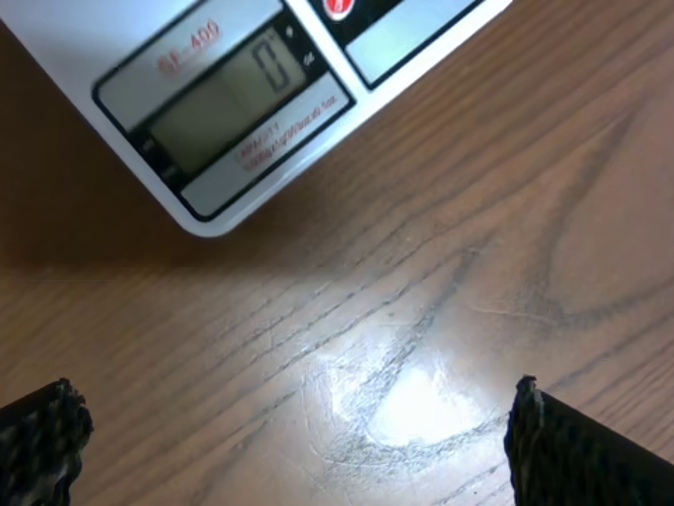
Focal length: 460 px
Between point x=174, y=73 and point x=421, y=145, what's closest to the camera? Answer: Point x=174, y=73.
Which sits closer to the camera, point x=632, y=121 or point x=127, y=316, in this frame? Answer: Point x=127, y=316.
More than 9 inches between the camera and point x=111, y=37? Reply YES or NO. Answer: NO.
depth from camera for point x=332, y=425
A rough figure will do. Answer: 7 inches.
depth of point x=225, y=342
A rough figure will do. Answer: 7 inches.
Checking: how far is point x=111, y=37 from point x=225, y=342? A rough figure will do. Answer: 4 inches.
